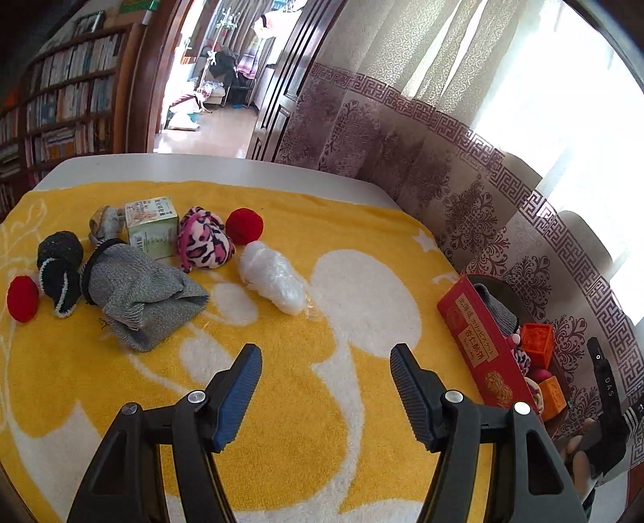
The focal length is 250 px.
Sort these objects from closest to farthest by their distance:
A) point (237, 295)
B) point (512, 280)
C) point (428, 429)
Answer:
point (428, 429)
point (237, 295)
point (512, 280)

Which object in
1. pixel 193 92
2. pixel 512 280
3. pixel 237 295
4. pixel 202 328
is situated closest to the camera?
pixel 202 328

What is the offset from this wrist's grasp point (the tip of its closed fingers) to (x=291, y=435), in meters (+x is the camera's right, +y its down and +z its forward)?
(-0.023, 0.069, 0.015)

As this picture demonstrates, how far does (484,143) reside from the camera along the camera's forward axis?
13.26 inches

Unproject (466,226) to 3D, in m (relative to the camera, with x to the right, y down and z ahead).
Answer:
(0.298, -0.121, 0.454)

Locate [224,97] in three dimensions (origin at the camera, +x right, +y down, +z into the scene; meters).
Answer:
(-1.608, -2.971, 2.873)

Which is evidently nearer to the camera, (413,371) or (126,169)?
(413,371)

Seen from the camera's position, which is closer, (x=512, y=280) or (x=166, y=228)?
(x=166, y=228)

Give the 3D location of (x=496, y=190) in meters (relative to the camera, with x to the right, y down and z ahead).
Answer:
(0.338, -0.184, 0.379)

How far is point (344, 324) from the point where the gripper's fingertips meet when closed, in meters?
0.105

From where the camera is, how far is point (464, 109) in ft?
1.097

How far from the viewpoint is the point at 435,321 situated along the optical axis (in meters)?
0.287

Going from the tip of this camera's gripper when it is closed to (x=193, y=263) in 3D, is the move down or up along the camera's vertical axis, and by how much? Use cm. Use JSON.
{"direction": "up", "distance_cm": 5.2}

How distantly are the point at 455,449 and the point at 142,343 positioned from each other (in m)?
0.185

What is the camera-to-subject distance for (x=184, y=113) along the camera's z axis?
6.582 ft

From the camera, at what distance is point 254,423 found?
142mm

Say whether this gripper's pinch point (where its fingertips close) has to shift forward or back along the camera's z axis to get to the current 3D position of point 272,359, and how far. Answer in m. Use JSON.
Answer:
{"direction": "forward", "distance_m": 0.051}

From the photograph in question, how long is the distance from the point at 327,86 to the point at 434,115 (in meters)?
0.398

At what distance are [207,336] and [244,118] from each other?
391.5 cm

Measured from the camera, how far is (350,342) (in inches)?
8.68

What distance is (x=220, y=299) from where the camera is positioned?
20.0cm

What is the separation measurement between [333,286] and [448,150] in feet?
1.216

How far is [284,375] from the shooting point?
0.176 m

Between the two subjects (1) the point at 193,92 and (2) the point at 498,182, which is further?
(1) the point at 193,92

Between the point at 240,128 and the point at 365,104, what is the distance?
2907 mm

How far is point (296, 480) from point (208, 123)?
3509 millimetres

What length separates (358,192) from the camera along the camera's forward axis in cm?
50.1
